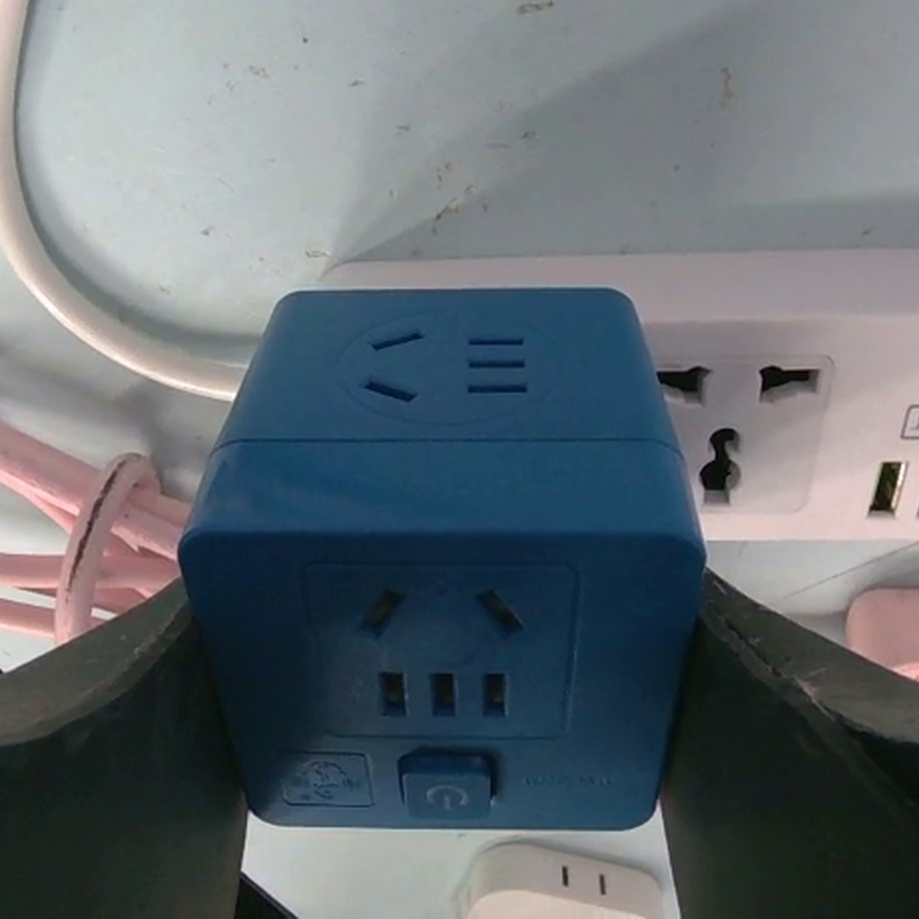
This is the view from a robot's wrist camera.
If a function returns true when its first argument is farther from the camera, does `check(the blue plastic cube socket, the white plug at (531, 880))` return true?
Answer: No
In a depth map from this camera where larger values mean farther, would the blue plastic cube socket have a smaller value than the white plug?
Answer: Yes
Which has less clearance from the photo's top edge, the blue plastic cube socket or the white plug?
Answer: The blue plastic cube socket
